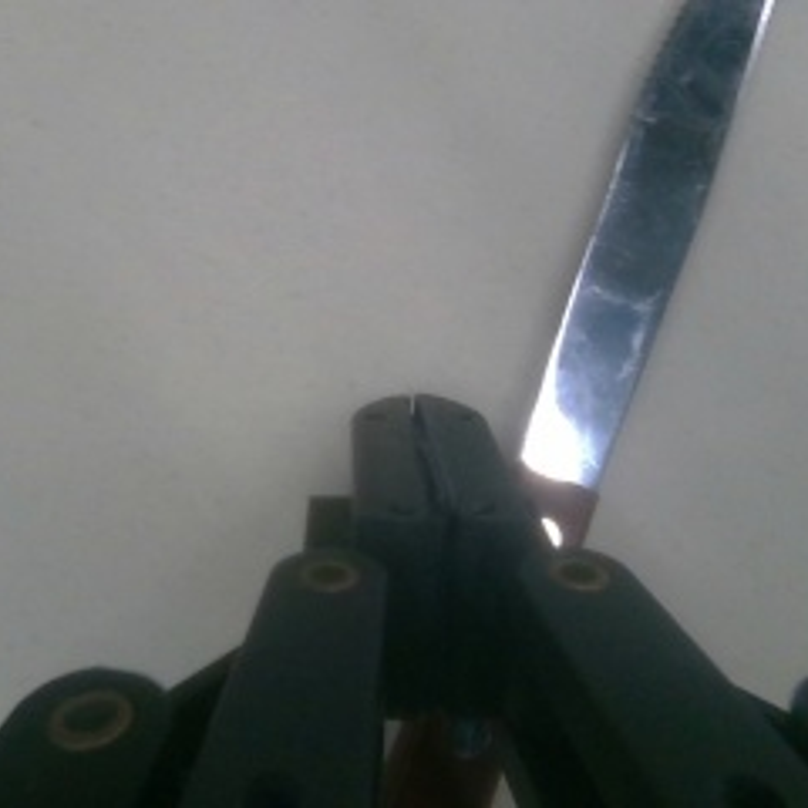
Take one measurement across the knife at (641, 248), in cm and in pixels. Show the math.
Actual size ≈ 1.6 cm
Edge pixels: (593, 232), (683, 262)
Size in the image = √((683 − 593)² + (262 − 232)²) = 95 px
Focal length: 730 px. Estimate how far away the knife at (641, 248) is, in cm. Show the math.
Distance = focal length × actual size ÷ size in the image = 730 × 1.6 ÷ 95 = 12.3 cm
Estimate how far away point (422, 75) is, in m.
0.130
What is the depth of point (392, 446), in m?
0.088
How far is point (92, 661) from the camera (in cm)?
11.5
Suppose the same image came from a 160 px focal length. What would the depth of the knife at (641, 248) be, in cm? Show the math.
Distance = focal length × actual size ÷ size in the image = 160 × 1.6 ÷ 95 = 2.7 cm
